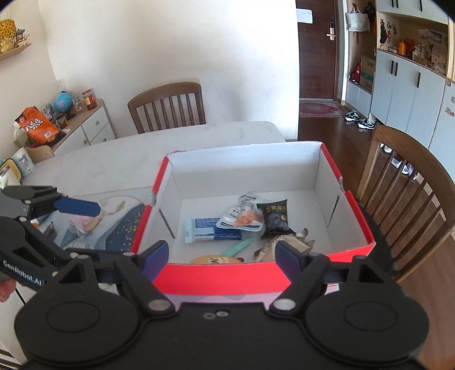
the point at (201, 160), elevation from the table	8.9 centimetres.
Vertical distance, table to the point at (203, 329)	24.0 centimetres.
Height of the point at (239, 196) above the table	0.0 centimetres.
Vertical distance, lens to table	29.6 centimetres.
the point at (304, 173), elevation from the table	4.4 centimetres.
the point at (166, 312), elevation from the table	23.8 centimetres.
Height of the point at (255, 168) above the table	6.3 centimetres.
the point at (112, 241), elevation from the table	0.0 centimetres.
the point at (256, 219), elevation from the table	2.0 centimetres.
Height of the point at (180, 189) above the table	3.1 centimetres.
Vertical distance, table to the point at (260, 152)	9.6 centimetres.
